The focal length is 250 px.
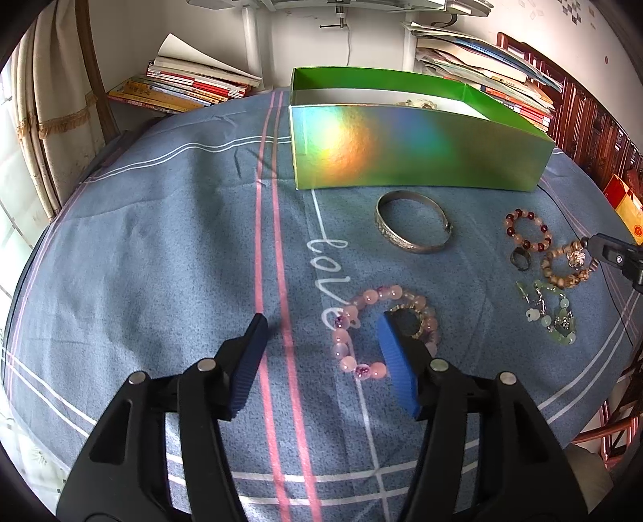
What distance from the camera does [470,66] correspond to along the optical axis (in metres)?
0.286

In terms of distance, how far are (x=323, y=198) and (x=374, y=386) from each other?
0.465 ft

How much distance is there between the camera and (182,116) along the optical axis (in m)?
0.363

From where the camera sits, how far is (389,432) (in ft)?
0.298

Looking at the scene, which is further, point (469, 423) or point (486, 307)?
point (486, 307)

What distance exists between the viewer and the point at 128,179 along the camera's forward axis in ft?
0.801

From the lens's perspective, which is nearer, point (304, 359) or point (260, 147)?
point (304, 359)

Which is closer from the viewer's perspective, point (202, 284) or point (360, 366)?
point (360, 366)

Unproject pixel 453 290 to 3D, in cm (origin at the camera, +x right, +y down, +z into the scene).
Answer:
(8.3, 2.2, 13.8)

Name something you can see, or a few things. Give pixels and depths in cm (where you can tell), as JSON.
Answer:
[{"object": "silver bangle", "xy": [413, 227]}, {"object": "pink bead bracelet", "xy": [373, 333]}, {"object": "shiny green box", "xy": [401, 145], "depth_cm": 16.8}, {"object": "brown bead bracelet", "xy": [566, 267]}, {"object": "dark ring", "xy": [521, 259]}]

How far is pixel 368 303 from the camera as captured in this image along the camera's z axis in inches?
5.35

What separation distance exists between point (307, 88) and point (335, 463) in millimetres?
392

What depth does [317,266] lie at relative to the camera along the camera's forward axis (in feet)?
0.502

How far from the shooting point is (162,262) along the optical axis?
0.513 feet

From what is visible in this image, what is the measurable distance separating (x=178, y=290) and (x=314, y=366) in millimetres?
99

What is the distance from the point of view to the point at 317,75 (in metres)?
0.276

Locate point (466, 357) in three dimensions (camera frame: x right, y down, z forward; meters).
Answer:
(0.080, 0.056, 0.111)
